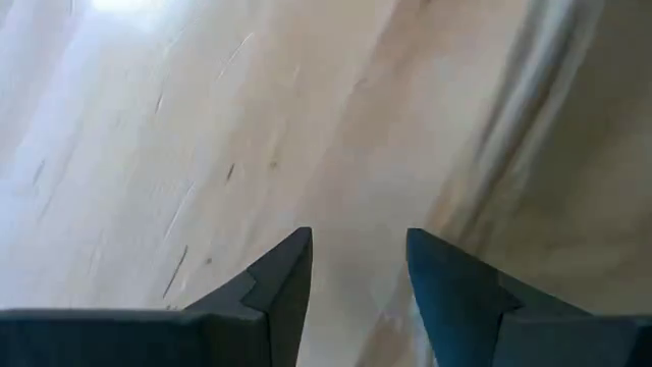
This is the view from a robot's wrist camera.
[request] Let me know the depth of the spot at pixel (634, 272). Report lengths in centimetres.
[reply] The spot at pixel (634, 272) is at a depth of 9.6 centimetres.
[request] Let me check the distance from the spot at pixel (182, 31) to the spot at pixel (634, 272). Report lengths in centimetres.
[reply] The distance from the spot at pixel (182, 31) to the spot at pixel (634, 272) is 18.4 centimetres.
[request] Does the spot at pixel (347, 291) appear closer to the camera than the spot at pixel (182, 31) in this picture? Yes or no?
[reply] yes
